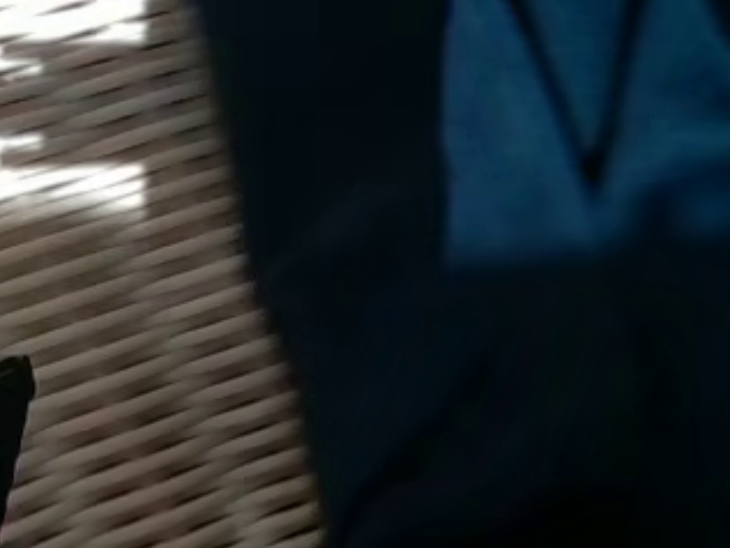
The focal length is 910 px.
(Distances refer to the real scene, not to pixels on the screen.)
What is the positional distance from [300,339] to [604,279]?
0.057 meters

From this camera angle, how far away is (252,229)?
0.534ft

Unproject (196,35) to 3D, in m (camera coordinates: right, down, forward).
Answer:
(-0.030, -0.042, 0.158)

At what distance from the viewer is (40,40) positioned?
6.02 inches

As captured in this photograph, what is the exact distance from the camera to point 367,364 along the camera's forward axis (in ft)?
0.531

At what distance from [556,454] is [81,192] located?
97 millimetres

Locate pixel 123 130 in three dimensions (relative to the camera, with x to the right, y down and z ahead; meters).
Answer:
(-0.043, -0.025, 0.157)

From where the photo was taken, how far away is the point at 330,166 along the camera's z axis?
16.3 centimetres

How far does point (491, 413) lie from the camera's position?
165 millimetres

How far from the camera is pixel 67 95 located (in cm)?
15.5

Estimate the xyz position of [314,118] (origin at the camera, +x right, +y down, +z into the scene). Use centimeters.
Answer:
(-0.9, -2.8, 16.3)

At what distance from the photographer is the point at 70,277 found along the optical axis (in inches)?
6.18

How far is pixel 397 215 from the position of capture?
0.529 feet

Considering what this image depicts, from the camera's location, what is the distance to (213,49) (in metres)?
0.159
